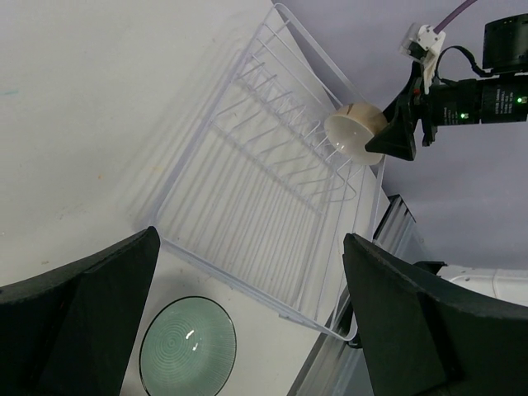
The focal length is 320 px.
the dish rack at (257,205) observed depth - 51 centimetres
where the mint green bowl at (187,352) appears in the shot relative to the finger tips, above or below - below
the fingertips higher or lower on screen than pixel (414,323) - higher
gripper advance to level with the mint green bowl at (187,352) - 2 centimetres
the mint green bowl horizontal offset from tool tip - left 9 centimetres
